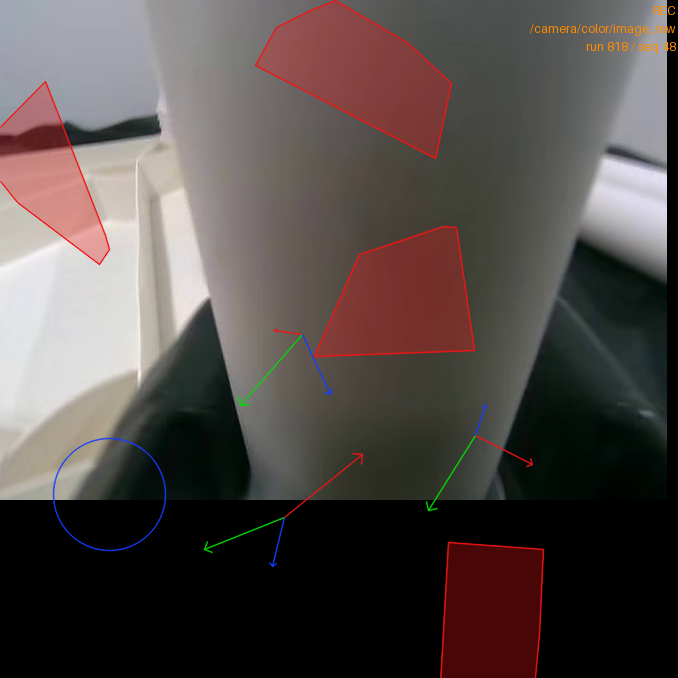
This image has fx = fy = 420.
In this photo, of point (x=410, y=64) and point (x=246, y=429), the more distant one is point (x=246, y=429).
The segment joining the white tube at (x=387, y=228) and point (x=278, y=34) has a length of 0.02 meters.
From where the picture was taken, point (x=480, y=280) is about 0.05 meters away.
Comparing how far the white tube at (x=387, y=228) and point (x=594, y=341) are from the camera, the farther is point (x=594, y=341).
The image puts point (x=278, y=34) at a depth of 0.04 meters.
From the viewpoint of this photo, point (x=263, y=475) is 0.06 meters away.
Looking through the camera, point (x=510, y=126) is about 0.04 meters away.
